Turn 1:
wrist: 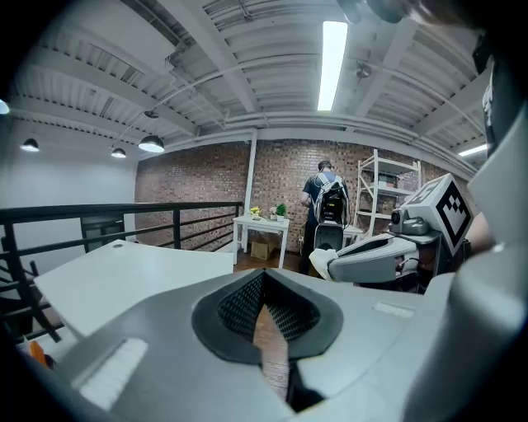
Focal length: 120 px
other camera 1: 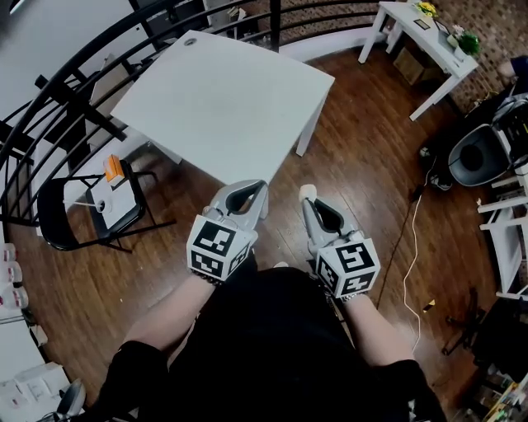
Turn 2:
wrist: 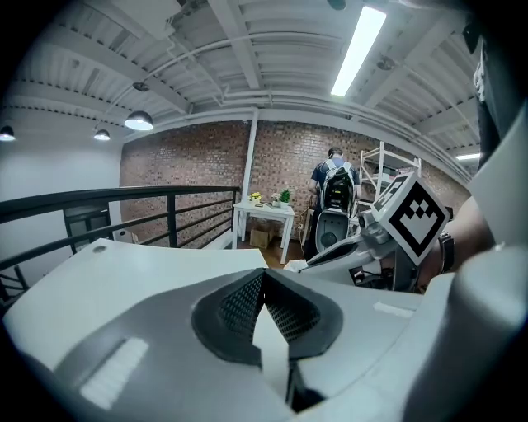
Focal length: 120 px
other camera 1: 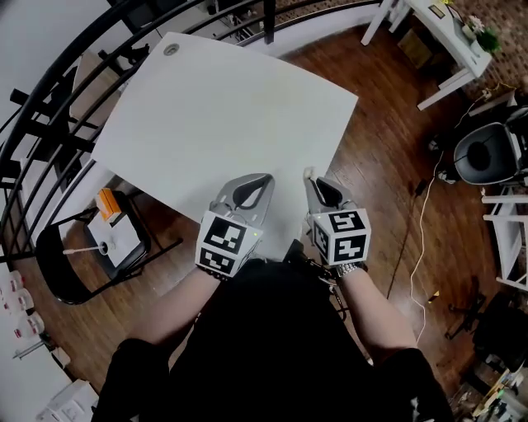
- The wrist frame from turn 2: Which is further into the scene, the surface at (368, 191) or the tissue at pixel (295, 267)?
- It's the surface at (368, 191).
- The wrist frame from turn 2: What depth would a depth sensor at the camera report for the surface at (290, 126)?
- It's about 2.17 metres away.
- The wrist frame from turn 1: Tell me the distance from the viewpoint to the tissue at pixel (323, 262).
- 0.14 metres, roughly.
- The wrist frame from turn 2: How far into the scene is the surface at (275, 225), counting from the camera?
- 2.46 metres or so.
